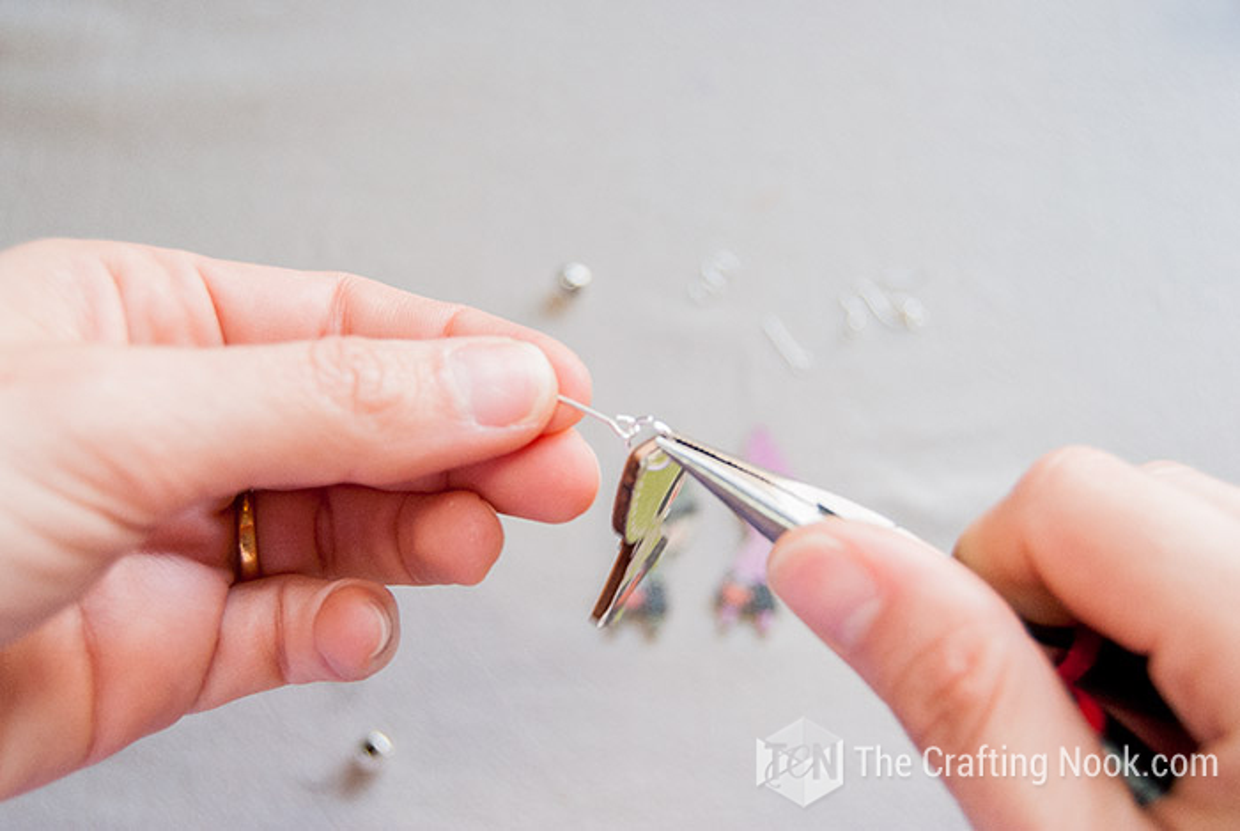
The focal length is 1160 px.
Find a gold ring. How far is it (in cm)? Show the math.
Pixel: (247, 539)
Endpoints: (243, 491), (248, 578)
Size in pixels = sqrt((248 - 243)**2 + (578 - 491)**2) = 87 px
Real size ~ 1.3 cm
Depth = focal length * real size / size in pixels = 1160 * 1.3 / 87 = 17.3 cm
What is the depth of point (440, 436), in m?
0.14
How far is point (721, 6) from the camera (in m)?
0.24
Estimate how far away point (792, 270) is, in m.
0.22
